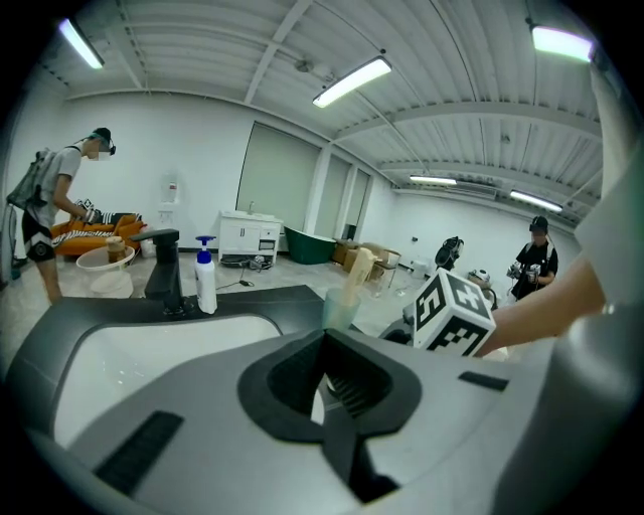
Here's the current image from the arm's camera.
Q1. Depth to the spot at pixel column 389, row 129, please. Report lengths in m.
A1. 2.027 m

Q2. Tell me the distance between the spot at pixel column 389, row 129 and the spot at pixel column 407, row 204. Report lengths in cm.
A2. 271.3 cm

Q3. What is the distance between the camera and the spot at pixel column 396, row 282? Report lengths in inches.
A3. 117.7 in

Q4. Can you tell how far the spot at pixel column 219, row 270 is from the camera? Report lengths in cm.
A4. 185.9 cm

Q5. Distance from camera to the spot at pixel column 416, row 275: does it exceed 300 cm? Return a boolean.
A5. True

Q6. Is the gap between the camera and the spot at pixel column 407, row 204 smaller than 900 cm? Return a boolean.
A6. True

